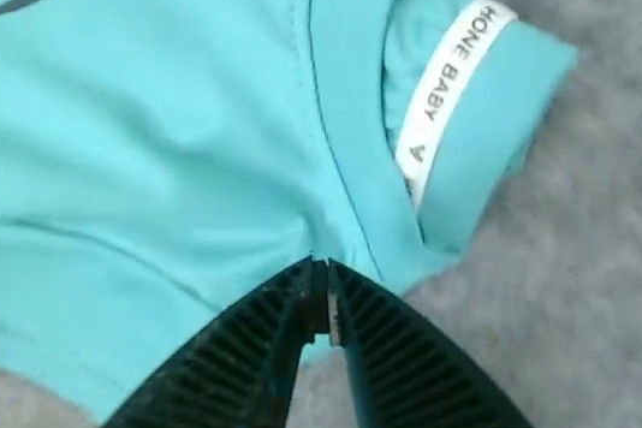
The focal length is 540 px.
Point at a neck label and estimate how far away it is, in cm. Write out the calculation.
Position in the image: (444, 79)
Opposite edges: (403, 176), (492, 0)
Size in pixels = √((492 − 403)² + (176 − 0)²) = 197 px
Physical size ≈ 4.9 cm
Depth = focal length × physical size / size in pixels = 540 × 4.9 / 197 = 13.4 cm
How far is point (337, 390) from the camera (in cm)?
20.3
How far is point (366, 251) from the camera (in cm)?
16.5
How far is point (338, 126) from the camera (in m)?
0.150
